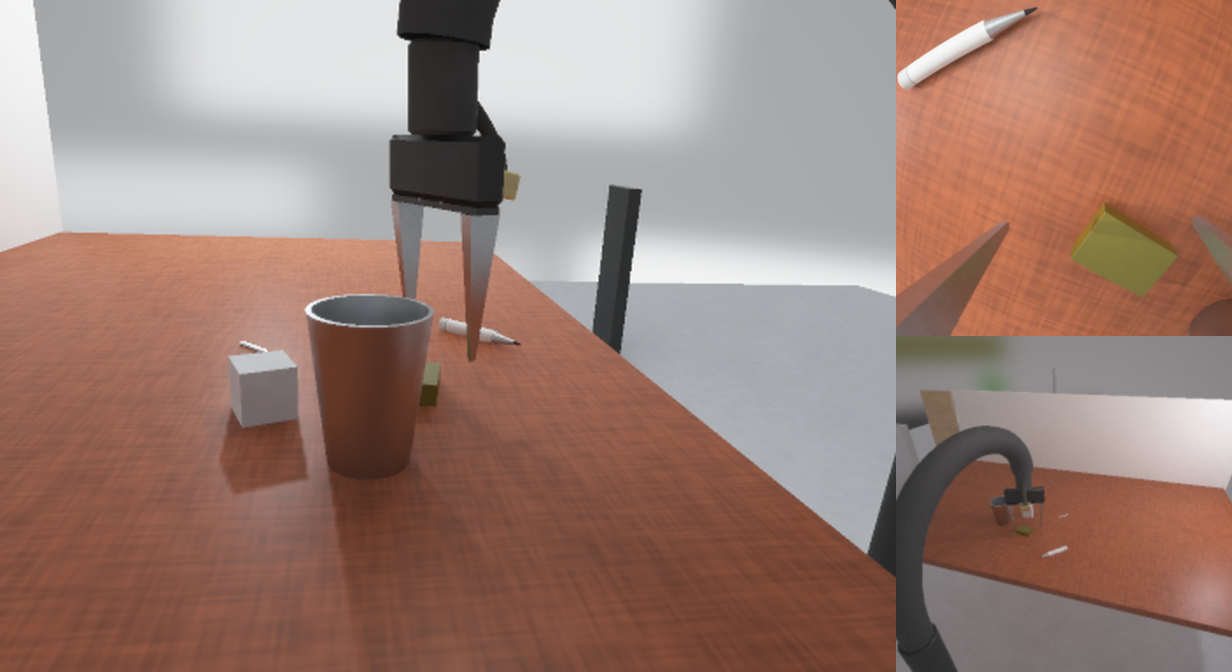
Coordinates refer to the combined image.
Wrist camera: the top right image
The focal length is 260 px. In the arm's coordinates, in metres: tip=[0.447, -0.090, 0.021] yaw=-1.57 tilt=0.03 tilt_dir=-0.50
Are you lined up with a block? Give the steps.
Block: at (1123, 251)
Where the gripper would land: (1099, 204)
Error right in the image ~ 0.014 m
Error up in the image ~ -0.025 m
Image right, in the arm's axes = (cos(yaw), sin(yaw)) = (cos(-1.57), sin(-1.57)) = (0.001, -1.000)
Image up, in the arm's axes = (-sin(yaw), cos(yaw)) = (1.000, 0.001)
Move = error right * image right + error up * image up = 0.014 * (0.001, -1.000) + (-0.025) * (1.000, 0.001) = (-0.025, -0.014) m
Target = tip + move = (0.447, -0.090) + (-0.025, -0.014) = (0.422, -0.104) m
Distance to move = sqrt((-0.025)**2 + (-0.014)**2) = 0.029 m
Lined up (within 0.02 m)? 0.029 >= 0.02, so no
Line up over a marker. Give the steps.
Marker: at (957, 48)
Where the gripper would land: (1099, 204)
Error right in the image ~ -0.087 m
Error up in the image ~ 0.107 m
Image right, in the arm's axes = (cos(yaw), sin(yaw)) = (cos(-1.57), sin(-1.57)) = (0.001, -1.000)
Image up, in the arm's axes = (-sin(yaw), cos(yaw)) = (1.000, 0.001)
Move = error right * image right + error up * image up = -0.087 * (0.001, -1.000) + 0.107 * (1.000, 0.001) = (0.107, 0.087) m
Target = tip + move = (0.447, -0.090) + (0.107, 0.087) = (0.554, -0.003) m
Distance to move = sqrt(0.107**2 + 0.087**2) = 0.138 m
Already lined up (within 0.02 m)? 0.138 >= 0.02, so no
